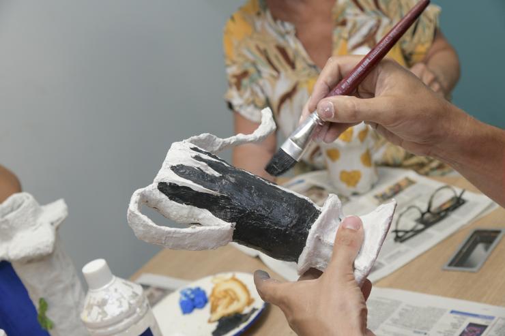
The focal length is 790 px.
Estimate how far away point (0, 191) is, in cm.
97.8
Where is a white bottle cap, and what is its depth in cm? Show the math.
Position in the image: (97, 274)
Edges: (95, 259), (99, 287)
Apparent span = √((99 - 95)² + (287 - 259)²) = 28 px
Real span ≈ 3.0 cm
Distance = focal length · real span / apparent span = 790 · 3.0 / 28 = 84.6 cm
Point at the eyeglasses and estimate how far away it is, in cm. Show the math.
Position in the image: (428, 216)
Edges: (394, 235), (464, 189)
Apparent span = √((464 - 394)² + (235 - 189)²) = 84 px
Real span ≈ 11.4 cm
Distance = focal length · real span / apparent span = 790 · 11.4 / 84 = 107.2 cm
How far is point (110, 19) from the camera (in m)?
1.621
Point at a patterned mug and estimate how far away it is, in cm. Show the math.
Position in the image: (351, 161)
Edges: (350, 195), (353, 127)
Apparent span = √((353 - 350)² + (195 - 127)²) = 68 px
Real span ≈ 10.3 cm
Distance = focal length · real span / apparent span = 790 · 10.3 / 68 = 119.7 cm
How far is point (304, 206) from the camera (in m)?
0.777
